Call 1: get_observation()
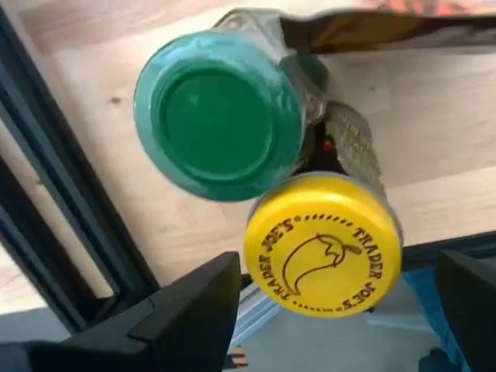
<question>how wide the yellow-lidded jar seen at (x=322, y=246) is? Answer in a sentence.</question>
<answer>The estimated width of the yellow-lidded jar seen at (x=322, y=246) is 4.6 cm.</answer>
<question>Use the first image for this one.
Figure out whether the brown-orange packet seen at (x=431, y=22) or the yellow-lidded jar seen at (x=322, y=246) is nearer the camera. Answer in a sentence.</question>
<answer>Of the yellow-lidded jar seen at (x=322, y=246) and the brown-orange packet seen at (x=431, y=22), the one in front from the camera's view is the yellow-lidded jar.</answer>
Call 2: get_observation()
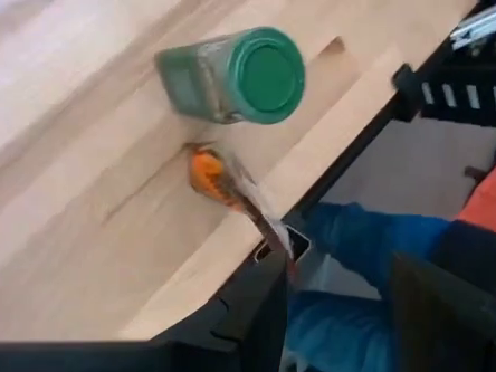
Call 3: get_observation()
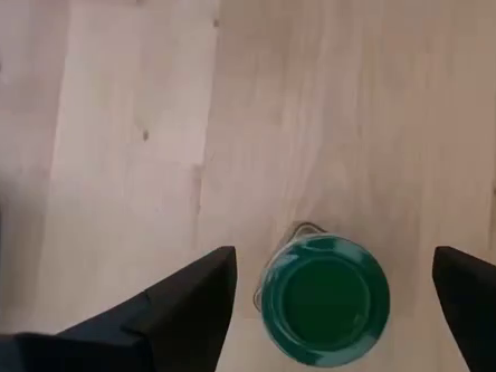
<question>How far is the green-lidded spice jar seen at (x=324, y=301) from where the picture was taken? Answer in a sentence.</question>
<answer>Seen from the camera, the green-lidded spice jar seen at (x=324, y=301) lies at a depth of 12.0 cm.</answer>
